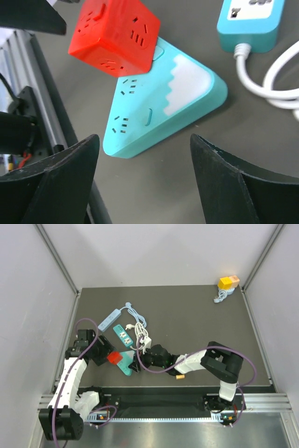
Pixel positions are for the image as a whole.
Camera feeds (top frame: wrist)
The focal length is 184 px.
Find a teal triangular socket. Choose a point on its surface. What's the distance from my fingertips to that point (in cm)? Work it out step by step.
Where the fingertips would meet: pixel (144, 138), depth ~ 14.9 cm
Teal triangular socket: pixel (163, 112), depth ~ 15.7 cm
Ahead = object depth - fingertip depth = 15.7 - 14.9 = 0.8 cm
Right of the fingertips ~ 1.6 cm
Down from the fingertips ~ -2.1 cm
Total distance = sqrt(ahead**2 + right**2 + down**2) = sqrt(0.8**2 + 1.6**2 + (-2.1)**2) = 2.8 cm
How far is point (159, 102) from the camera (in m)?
0.163
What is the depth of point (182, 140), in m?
0.190
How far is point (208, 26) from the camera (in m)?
0.205
